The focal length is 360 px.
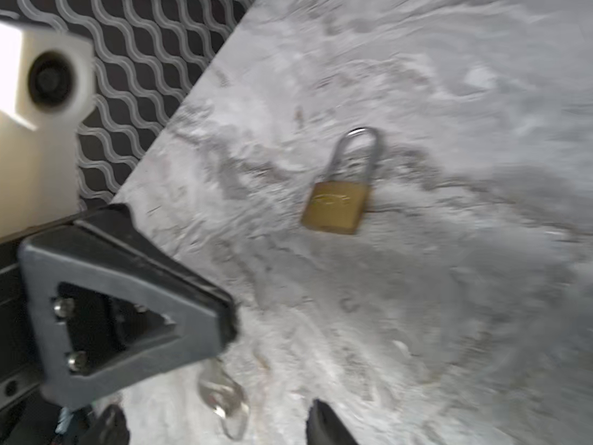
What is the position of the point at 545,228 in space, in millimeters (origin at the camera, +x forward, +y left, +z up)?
(294, -165, -4)

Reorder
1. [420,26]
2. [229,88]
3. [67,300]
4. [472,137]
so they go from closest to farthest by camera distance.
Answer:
1. [67,300]
2. [472,137]
3. [420,26]
4. [229,88]

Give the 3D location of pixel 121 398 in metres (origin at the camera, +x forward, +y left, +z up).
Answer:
(0.373, 0.196, -0.185)

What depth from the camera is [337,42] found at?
51.2 centimetres

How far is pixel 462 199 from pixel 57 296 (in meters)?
0.305

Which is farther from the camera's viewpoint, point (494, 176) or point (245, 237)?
point (245, 237)

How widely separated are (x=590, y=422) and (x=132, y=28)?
2.356ft

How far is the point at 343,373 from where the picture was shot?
0.297m

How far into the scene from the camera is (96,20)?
549 mm

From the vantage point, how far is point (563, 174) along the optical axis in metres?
0.308

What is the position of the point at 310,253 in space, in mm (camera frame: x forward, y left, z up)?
(364, -9, -28)

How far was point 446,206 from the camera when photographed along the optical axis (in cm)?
33.2

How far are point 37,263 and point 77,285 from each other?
0.016 meters

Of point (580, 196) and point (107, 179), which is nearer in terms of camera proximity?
point (580, 196)

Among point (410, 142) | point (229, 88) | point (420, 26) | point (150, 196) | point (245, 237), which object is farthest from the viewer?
point (229, 88)

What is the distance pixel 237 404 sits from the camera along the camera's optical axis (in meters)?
0.317

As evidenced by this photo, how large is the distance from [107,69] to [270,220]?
0.434 meters

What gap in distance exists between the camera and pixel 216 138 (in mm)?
534

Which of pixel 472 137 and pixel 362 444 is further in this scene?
pixel 472 137

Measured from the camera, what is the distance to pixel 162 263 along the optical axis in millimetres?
122

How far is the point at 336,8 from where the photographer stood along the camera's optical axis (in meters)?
0.551

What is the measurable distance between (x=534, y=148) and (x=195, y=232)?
0.341 m

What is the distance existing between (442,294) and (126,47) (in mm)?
617
